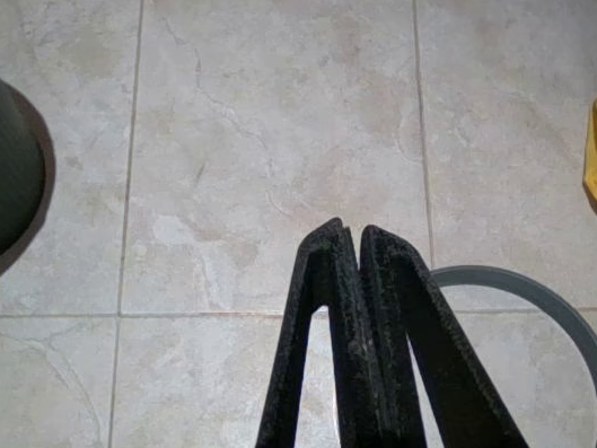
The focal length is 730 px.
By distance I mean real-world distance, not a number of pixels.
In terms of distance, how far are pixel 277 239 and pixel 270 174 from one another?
0.071 m

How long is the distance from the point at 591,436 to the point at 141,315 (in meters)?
0.437

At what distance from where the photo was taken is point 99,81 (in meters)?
0.789

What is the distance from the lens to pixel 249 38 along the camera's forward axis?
0.804 m

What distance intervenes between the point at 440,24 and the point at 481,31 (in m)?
0.045

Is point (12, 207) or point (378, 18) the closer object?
point (12, 207)

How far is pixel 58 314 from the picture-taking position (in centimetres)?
70.2

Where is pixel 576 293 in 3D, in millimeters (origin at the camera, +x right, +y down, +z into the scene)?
(269, 68, 695)

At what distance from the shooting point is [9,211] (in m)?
0.694

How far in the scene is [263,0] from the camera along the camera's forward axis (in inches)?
32.31

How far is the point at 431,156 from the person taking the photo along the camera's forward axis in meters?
0.752

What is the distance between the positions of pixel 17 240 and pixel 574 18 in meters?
0.637

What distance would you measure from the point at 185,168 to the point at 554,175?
377 millimetres

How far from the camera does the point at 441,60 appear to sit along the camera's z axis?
0.791 metres

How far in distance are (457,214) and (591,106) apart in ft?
0.623

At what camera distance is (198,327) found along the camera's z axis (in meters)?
0.694

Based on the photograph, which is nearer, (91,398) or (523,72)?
(91,398)

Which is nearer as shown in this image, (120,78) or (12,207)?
(12,207)

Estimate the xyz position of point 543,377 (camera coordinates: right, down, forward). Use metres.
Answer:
(0.229, 0.144, 0.666)

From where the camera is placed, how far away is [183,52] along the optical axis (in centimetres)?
80.0

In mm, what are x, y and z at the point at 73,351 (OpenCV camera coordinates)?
(-215, 123, 689)
